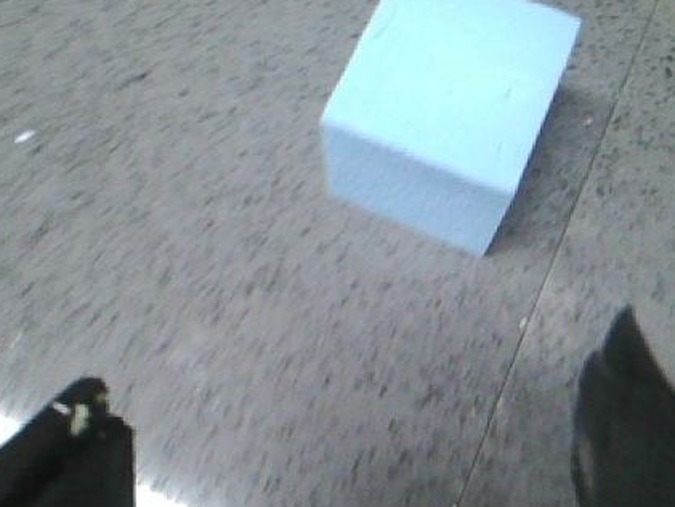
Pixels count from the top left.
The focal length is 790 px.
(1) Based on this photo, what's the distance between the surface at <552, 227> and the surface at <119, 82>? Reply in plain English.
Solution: roughly 16.6cm
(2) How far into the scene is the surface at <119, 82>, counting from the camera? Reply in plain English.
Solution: Around 29.3cm.
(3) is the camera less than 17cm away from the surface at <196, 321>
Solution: No
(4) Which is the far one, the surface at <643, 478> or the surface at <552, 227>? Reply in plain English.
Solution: The surface at <552, 227> sits farther back.
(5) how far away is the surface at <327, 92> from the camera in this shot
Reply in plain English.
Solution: Roughly 29.0cm.
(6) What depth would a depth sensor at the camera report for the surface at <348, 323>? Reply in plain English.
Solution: I'd say 26.4cm.
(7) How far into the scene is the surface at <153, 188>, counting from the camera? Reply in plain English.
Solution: It's roughly 28.0cm from the lens.
